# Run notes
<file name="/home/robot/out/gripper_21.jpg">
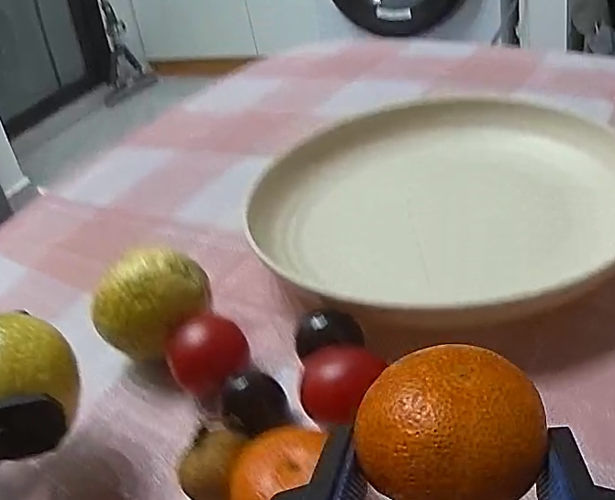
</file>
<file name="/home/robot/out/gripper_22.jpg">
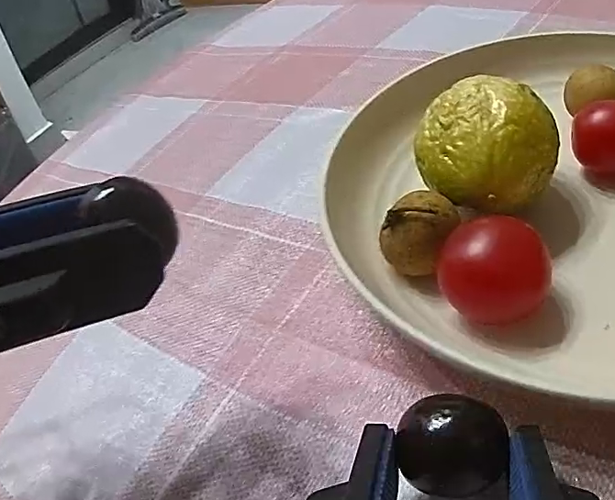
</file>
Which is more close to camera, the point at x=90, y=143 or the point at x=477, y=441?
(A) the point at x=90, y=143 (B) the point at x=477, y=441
(B) the point at x=477, y=441
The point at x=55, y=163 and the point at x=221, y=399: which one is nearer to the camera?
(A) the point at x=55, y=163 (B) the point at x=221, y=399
(B) the point at x=221, y=399
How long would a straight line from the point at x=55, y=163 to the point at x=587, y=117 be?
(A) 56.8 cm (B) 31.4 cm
(B) 31.4 cm
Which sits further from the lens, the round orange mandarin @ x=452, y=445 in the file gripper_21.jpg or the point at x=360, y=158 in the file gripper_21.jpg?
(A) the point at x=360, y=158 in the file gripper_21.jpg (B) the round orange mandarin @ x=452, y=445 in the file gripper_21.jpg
(A) the point at x=360, y=158 in the file gripper_21.jpg
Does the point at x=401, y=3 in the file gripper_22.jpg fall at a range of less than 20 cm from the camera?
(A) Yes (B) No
(B) No
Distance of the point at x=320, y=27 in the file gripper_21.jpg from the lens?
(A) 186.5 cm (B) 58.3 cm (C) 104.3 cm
(A) 186.5 cm
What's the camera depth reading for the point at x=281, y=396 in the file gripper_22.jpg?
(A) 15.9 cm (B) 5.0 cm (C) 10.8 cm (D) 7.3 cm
(A) 15.9 cm
